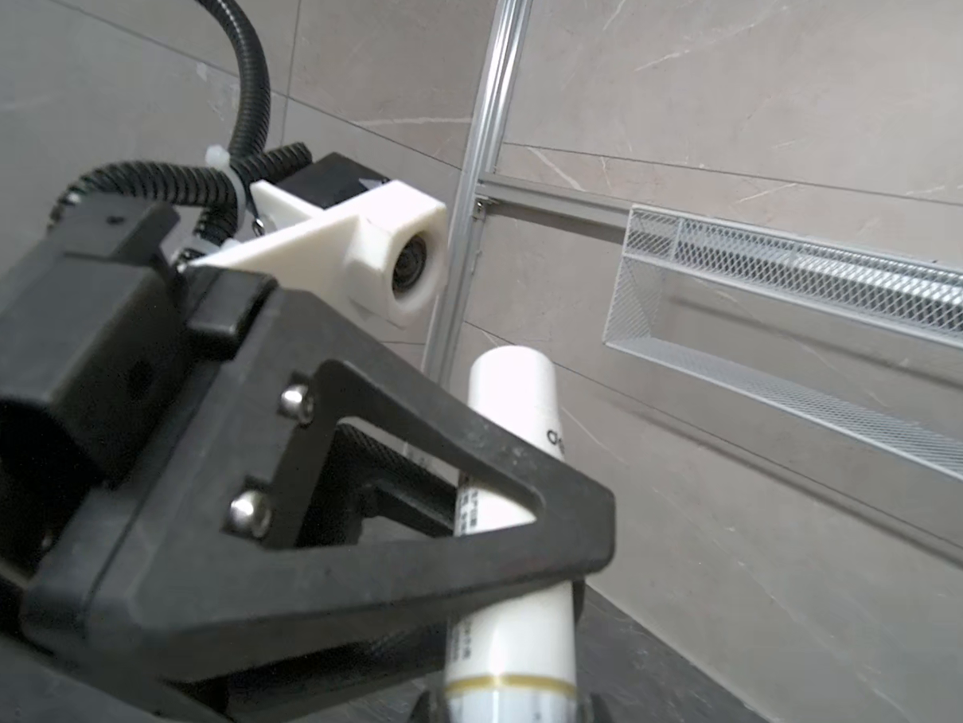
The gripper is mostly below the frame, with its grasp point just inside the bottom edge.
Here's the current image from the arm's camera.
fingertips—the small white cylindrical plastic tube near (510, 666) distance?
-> 0.010 meters.
